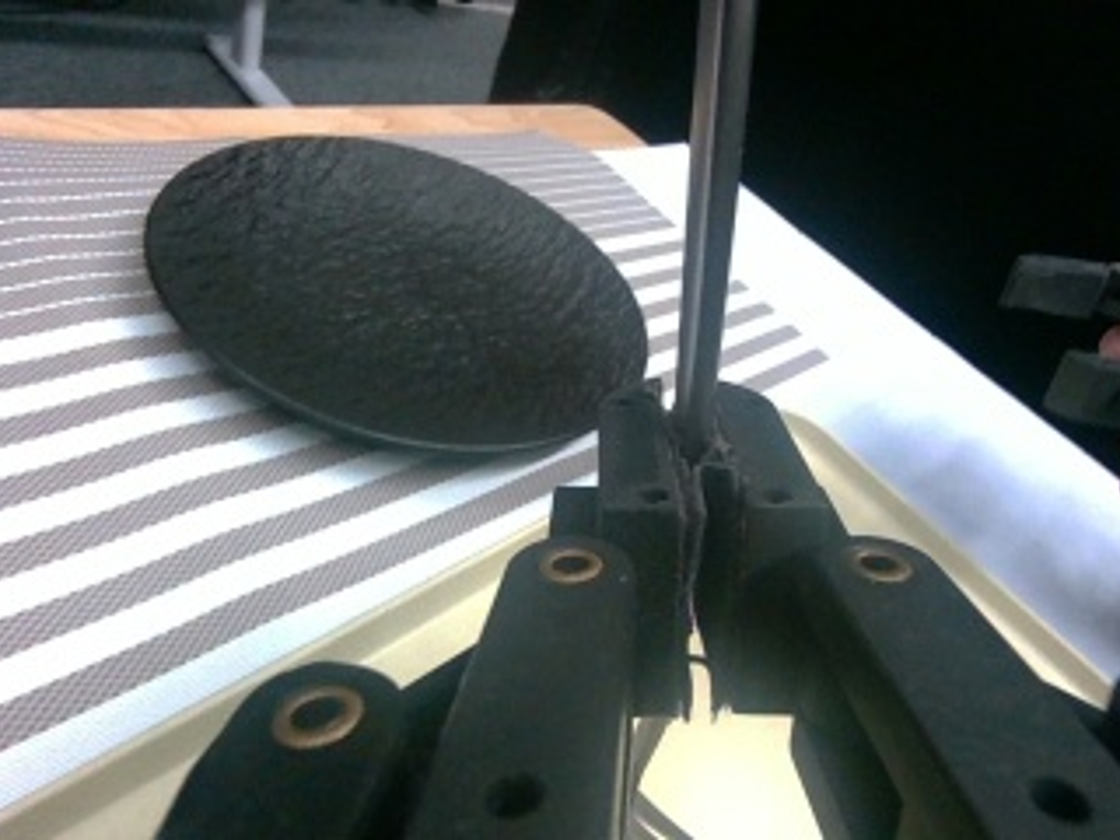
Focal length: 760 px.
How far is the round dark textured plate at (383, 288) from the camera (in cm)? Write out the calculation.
Physical span ≈ 20.4 cm
Opposite edges: (144, 232), (646, 358)
Span in pixels = sqrt((646 - 144)^2 + (358 - 232)^2) = 518 px
Distance = focal length * physical span / span in pixels = 760 * 20.4 / 518 = 29.9 cm
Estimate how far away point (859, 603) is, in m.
0.07
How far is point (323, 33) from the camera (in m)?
1.97
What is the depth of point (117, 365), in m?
0.26
